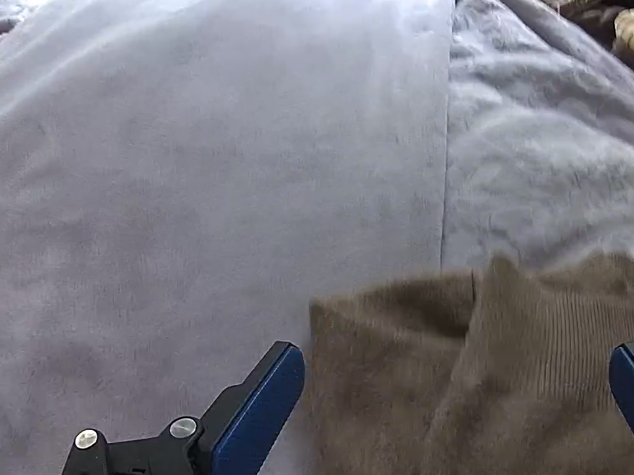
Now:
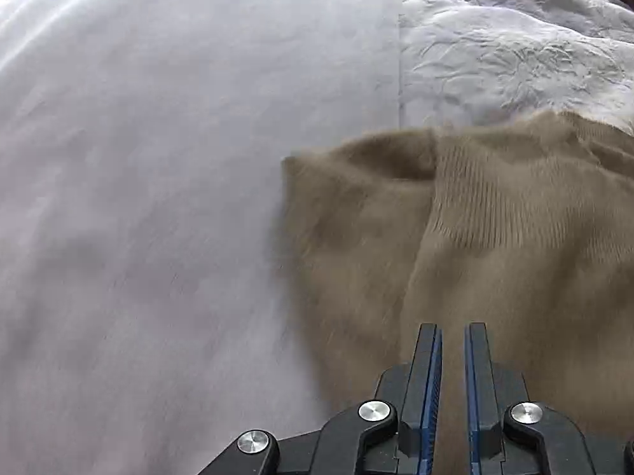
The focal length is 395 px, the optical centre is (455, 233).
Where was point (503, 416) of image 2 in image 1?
on the gripper
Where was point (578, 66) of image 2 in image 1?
[630, 191]
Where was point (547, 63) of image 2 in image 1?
[600, 190]
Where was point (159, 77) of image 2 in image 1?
[179, 165]
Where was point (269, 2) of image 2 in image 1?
[309, 86]
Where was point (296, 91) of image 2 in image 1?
[329, 208]
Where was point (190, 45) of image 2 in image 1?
[217, 130]
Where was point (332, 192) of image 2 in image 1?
[361, 350]
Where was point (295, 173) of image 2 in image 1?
[323, 323]
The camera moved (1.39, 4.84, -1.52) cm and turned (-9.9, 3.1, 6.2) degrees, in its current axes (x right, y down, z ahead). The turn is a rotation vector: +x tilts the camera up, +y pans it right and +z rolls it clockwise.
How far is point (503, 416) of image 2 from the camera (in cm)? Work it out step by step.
Match in image 1: it moves with the camera, so can't triangulate
Estimated depth ≈ 7.9 cm
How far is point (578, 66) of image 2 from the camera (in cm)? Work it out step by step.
Match in image 1: (630, 191)
Lens distortion: too large to triangulate
Estimated depth ≈ 33.3 cm
